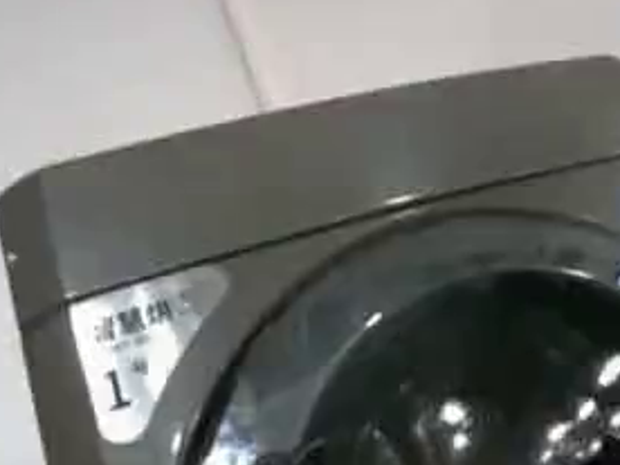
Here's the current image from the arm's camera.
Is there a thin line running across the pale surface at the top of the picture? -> Yes, there is.
How far is the door seen at (481, 425) from me, looking through this camera? -> 24.2 in
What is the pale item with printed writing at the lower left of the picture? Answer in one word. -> Sticker
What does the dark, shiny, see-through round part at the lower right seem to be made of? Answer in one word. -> Glass
